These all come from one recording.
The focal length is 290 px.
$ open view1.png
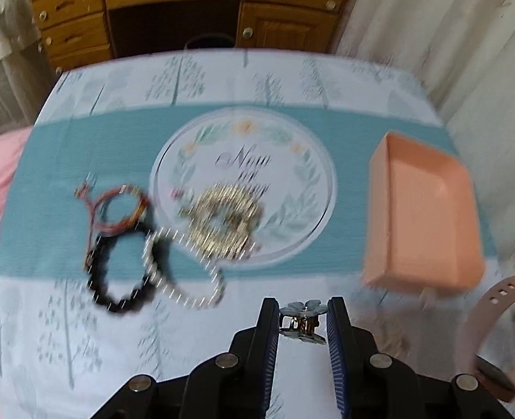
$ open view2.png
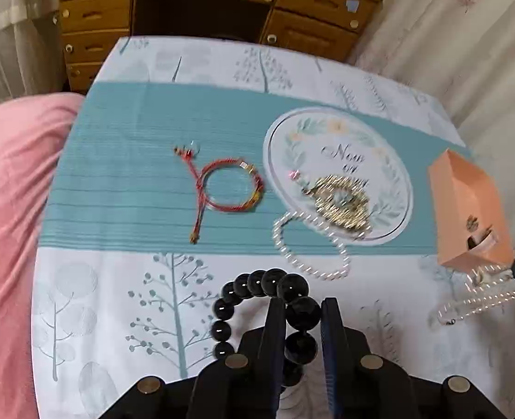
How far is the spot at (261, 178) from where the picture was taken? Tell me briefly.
The spot at (261, 178) sits about 298 millimeters away.
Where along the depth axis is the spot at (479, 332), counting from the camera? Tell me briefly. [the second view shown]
About 263 millimeters from the camera.
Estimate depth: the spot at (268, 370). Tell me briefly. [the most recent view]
69 millimeters.
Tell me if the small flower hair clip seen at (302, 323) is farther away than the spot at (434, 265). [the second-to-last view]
No.
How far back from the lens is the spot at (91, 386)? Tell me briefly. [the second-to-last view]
Looks like 197 millimeters.
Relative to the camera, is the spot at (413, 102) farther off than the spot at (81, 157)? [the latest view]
Yes.
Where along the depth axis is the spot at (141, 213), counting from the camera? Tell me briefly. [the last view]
It's 250 millimeters away.
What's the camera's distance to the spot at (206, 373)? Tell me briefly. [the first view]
Roughly 74 millimeters.
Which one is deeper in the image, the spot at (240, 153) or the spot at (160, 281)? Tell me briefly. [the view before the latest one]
The spot at (240, 153) is deeper.
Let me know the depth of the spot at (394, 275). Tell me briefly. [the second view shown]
The spot at (394, 275) sits about 277 millimeters away.
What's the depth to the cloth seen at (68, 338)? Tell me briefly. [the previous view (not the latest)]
The camera is 215 millimeters from the cloth seen at (68, 338).
